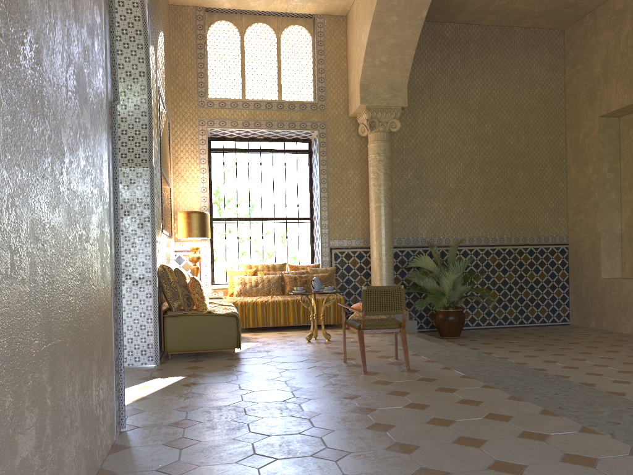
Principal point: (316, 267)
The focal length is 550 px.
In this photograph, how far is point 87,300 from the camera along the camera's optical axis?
3.93 m

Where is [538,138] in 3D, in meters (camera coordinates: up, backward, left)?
(3.63, -15.33, -6.22)

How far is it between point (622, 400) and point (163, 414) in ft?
17.5

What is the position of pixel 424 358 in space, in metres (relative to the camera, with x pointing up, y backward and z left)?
(-1.43, -8.68, -1.71)

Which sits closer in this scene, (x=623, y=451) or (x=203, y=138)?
(x=623, y=451)

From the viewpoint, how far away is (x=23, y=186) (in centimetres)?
264

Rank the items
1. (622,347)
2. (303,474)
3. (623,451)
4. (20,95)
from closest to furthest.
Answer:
(20,95), (303,474), (623,451), (622,347)

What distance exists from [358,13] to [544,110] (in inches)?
239

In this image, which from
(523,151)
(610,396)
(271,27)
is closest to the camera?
(610,396)

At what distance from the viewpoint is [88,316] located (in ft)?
13.0

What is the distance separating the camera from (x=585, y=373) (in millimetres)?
9015

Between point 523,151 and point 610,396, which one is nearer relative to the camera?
point 610,396

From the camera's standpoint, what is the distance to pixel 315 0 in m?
13.4

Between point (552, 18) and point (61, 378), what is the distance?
621 inches

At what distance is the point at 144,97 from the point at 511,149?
1051 centimetres

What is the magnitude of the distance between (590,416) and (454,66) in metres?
11.8

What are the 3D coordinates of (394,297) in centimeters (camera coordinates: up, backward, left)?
(-42, -782, -111)

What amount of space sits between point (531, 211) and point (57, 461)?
47.8 feet

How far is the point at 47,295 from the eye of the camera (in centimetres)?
299

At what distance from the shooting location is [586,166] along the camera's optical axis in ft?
48.1

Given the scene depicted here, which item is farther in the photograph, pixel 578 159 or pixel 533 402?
pixel 578 159

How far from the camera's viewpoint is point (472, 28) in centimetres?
1495

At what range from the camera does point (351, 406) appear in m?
5.88
